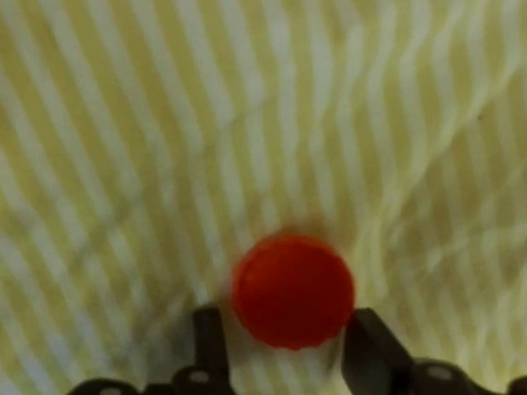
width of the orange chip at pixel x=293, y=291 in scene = 3.5 cm
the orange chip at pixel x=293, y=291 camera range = 15.7 cm
